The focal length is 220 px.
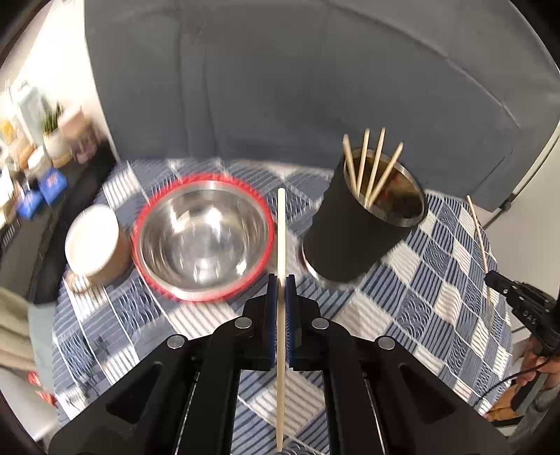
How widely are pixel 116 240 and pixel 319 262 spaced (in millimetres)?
266

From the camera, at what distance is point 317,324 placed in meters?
0.078

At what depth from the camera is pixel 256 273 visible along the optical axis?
23.0cm

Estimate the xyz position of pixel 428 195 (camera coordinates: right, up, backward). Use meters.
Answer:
(0.381, 0.083, -0.445)

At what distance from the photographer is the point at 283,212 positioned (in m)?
0.144

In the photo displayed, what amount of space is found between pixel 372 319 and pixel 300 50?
1.310ft

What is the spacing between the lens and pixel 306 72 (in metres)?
0.251

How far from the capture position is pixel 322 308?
277 millimetres

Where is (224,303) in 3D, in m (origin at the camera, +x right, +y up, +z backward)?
(-0.071, -0.099, -0.263)

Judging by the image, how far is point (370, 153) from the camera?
219mm

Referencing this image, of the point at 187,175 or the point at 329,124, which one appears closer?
the point at 329,124

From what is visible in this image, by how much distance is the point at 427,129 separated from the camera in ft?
1.011

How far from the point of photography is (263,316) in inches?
3.31

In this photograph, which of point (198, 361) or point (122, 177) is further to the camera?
point (122, 177)

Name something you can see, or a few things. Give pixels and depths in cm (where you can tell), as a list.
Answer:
- black utensil cup (360, 227): 19.0 cm
- pale wooden chopstick (280, 238): 13.8 cm
- red colander (203, 238): 29.2 cm
- cluttered shelf (32, 156)
- beige mug (94, 245): 20.4 cm

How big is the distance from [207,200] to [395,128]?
0.349 metres

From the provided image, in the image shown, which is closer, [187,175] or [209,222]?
[209,222]

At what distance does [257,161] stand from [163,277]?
0.910 feet
